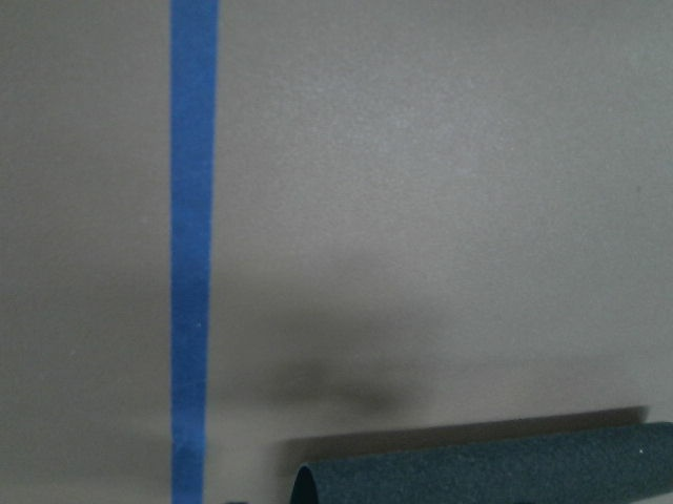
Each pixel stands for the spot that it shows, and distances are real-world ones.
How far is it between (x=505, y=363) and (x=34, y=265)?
0.16m

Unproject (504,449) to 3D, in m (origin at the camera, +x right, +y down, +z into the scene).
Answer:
(0.064, 0.076, 0.185)

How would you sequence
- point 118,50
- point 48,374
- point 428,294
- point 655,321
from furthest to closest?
point 655,321 → point 428,294 → point 48,374 → point 118,50

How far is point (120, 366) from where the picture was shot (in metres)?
0.14

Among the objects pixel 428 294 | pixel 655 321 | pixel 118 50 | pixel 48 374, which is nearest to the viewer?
pixel 118 50

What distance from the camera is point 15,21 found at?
99 millimetres

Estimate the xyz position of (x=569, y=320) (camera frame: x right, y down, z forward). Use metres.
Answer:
(0.089, 0.027, 0.185)

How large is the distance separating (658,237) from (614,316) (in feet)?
0.11

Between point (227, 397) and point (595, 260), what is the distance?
13.7 cm

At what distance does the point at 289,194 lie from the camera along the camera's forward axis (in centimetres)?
13.2

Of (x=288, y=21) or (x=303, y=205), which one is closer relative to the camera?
(x=288, y=21)

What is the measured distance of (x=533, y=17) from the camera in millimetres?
131

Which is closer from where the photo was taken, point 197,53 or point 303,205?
point 197,53

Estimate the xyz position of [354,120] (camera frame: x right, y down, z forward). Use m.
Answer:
(0.005, -0.035, 0.129)

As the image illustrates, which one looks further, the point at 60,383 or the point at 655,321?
the point at 655,321

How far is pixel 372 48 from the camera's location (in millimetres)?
123

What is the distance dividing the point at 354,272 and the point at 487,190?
1.90 inches

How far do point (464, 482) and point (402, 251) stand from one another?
88 mm

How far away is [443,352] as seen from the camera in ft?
0.57

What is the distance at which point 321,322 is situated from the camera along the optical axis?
0.15m

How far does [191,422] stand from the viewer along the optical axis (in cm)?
15.3

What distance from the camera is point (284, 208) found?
133 mm

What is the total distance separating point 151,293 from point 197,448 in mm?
60
